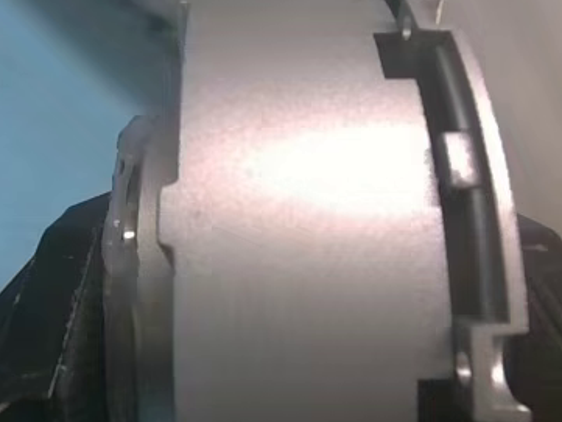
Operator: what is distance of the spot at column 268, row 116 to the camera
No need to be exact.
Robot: 70 mm
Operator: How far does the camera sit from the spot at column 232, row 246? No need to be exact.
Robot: 64 mm
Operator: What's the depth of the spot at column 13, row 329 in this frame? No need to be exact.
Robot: 64 mm
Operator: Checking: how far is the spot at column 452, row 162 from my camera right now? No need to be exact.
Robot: 68 mm
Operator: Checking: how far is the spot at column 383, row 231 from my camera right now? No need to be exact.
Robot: 67 mm
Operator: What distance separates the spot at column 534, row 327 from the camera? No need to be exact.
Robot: 70 mm
